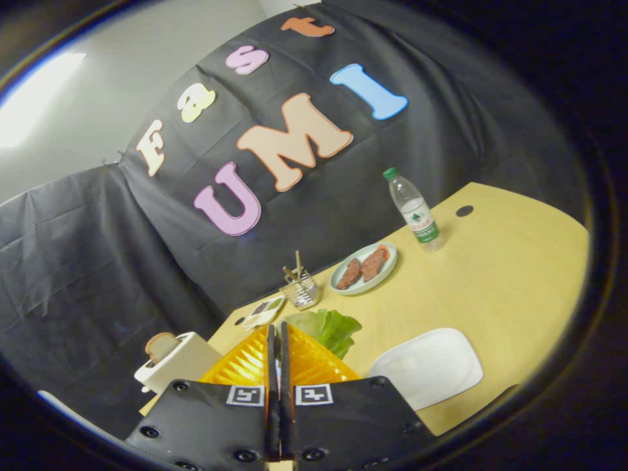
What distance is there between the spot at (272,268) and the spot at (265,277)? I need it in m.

Approximately 0.065 m.

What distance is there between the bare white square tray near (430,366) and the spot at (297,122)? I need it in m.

Approximately 0.920 m.

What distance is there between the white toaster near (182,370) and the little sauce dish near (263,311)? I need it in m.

Approximately 0.429 m.

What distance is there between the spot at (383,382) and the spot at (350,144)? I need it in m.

Approximately 0.834 m.

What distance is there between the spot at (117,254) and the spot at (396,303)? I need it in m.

Approximately 1.191 m.

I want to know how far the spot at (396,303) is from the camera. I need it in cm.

Roughly 39.1 cm from the viewpoint.

